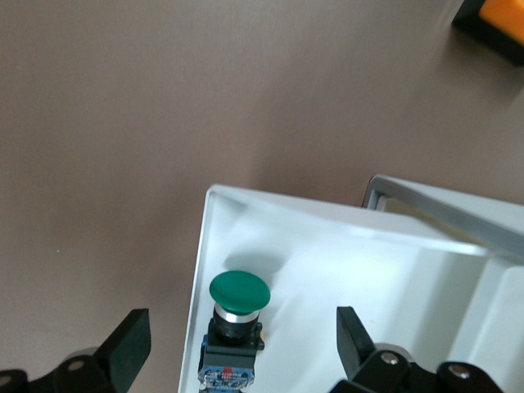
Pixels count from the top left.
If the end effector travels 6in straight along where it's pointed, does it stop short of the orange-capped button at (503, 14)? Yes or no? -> No.
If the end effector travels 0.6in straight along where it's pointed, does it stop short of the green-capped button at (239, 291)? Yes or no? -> Yes.
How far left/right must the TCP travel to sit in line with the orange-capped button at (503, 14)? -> Just about 172mm right.
